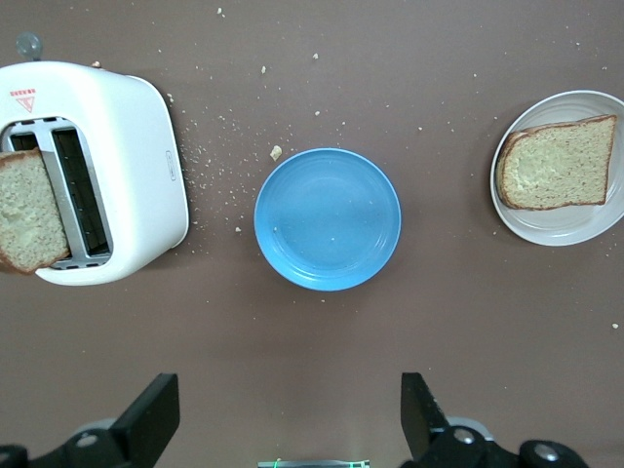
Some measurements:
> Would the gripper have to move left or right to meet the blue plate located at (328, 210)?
Looks like right.
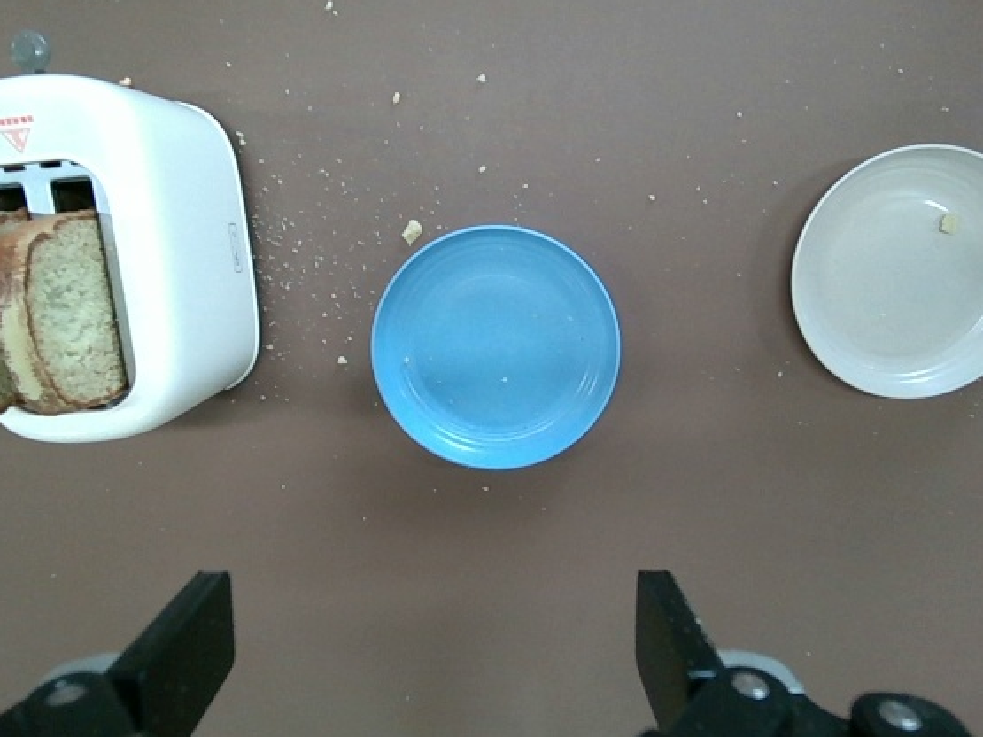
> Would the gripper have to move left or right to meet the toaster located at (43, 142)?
Looks like left.
